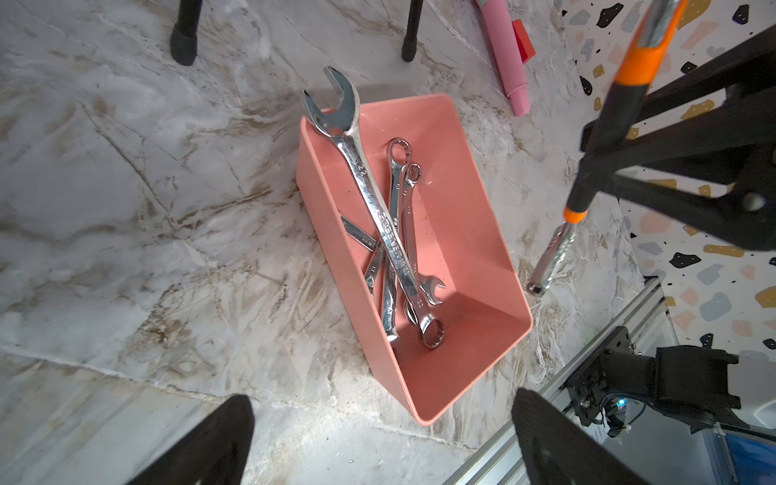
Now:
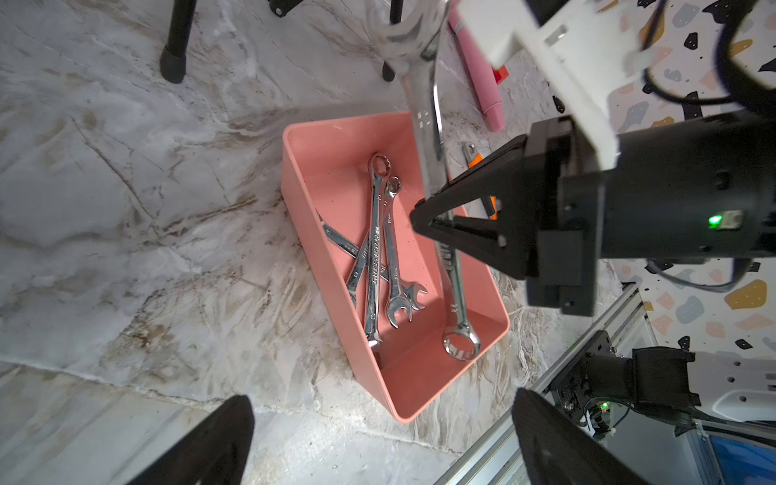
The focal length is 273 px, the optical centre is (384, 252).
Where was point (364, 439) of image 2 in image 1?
[380, 435]
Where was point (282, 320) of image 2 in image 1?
[298, 315]
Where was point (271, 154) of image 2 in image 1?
[286, 141]
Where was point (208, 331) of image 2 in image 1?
[225, 326]
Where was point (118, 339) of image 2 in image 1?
[136, 334]
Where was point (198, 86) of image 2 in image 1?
[210, 69]
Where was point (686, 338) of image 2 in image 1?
[709, 336]
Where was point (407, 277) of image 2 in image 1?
[424, 271]
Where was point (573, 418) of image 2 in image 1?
[588, 415]
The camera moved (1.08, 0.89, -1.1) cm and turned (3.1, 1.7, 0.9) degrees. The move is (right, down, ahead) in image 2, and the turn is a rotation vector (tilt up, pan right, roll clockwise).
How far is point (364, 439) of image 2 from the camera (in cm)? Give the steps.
Same point in image 1: (380, 435)
Lens distortion: small, but non-square pixels can throw off triangulation
Depth ≈ 27.0 cm
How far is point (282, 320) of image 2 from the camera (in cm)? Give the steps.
Same point in image 1: (298, 315)
Lens distortion: small
Corrected for the turn = (298, 315) rotated by (-3.1, -1.7, -0.9) degrees = (289, 333)
Shift in y = 333 − 320 = 13 px
Pixels from centre = 333 − 252 = 81 px
Depth = (focal length × move down − pixels from centre × move ahead) / shift = (273 × 0.89 − 81 × (-1.1)) / 13 = (242.97 − (-89.1)) / 13 = 332.07 / 13 = 25.5 cm
